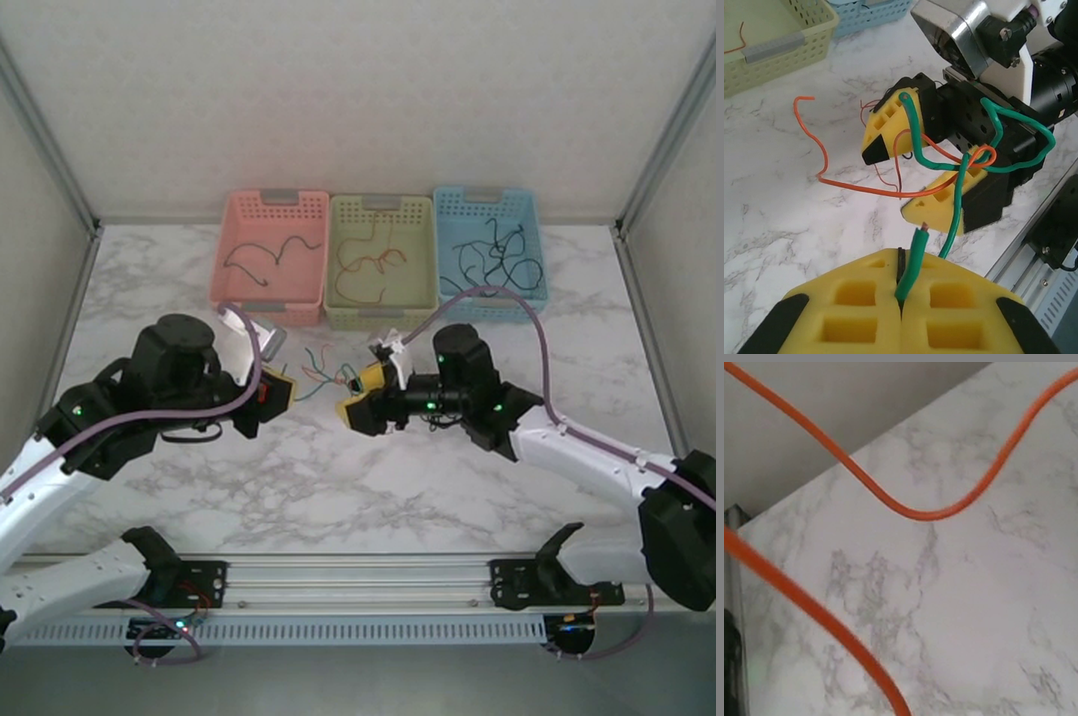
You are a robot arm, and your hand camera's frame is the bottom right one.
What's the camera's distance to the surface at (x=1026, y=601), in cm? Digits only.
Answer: 35.1
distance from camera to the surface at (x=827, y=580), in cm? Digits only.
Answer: 47.8
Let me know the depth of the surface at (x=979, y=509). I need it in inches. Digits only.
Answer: 17.5
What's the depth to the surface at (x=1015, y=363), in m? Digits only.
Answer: 0.592
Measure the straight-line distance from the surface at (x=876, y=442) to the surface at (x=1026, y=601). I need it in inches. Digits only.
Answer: 13.2
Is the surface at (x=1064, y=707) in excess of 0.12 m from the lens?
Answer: yes
